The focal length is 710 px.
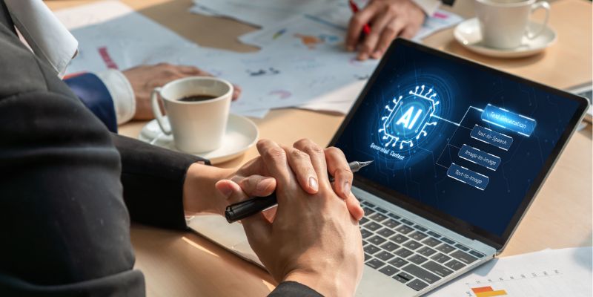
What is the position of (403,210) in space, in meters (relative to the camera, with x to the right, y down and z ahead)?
(0.14, 0.08, 0.94)

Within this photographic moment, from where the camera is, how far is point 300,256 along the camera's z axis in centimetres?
77

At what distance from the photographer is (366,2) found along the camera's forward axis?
1.76 m

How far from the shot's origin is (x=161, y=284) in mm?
831

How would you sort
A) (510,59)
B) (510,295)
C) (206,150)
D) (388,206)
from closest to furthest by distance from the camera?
(510,295) → (388,206) → (206,150) → (510,59)

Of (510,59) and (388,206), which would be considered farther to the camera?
(510,59)

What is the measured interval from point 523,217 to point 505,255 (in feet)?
0.17

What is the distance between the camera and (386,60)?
1.07 m

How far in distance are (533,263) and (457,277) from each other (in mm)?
105

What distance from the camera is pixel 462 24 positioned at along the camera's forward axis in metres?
1.58

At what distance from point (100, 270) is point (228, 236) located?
33 centimetres

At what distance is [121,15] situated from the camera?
1696 mm

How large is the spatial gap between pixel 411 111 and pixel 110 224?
53cm

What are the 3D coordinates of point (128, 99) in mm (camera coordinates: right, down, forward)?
(-289, -85, 1224)

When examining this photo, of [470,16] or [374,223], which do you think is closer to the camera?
[374,223]

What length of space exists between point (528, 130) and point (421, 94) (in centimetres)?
17

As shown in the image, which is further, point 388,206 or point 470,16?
point 470,16

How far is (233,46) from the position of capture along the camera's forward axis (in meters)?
1.54

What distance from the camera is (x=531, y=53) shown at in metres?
1.46

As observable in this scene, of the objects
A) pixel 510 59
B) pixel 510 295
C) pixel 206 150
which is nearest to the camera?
pixel 510 295

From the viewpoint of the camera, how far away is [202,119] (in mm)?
1097

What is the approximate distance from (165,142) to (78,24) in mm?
630

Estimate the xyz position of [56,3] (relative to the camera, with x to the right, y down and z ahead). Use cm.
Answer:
(-61, -37, 182)
